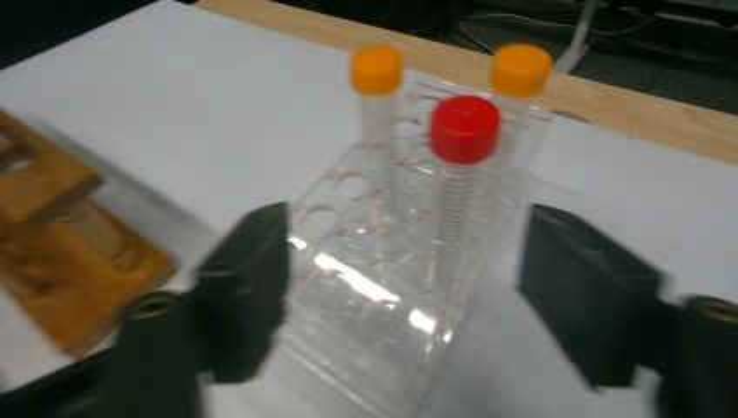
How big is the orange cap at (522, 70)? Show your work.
Actual size ≈ 1.9 cm
Edge pixels: (493, 70), (549, 70)
Apparent size = 549 - 493 = 56 px
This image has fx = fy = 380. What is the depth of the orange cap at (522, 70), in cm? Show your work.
Distance = focal length * actual size / apparent size = 380 * 1.9 / 56 = 12.9 cm
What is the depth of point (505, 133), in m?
0.16
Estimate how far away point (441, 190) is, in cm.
12.8
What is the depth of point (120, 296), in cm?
20.8
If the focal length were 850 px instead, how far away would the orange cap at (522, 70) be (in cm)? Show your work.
Distance = focal length * actual size / apparent size = 850 * 1.9 / 56 = 28.8 cm
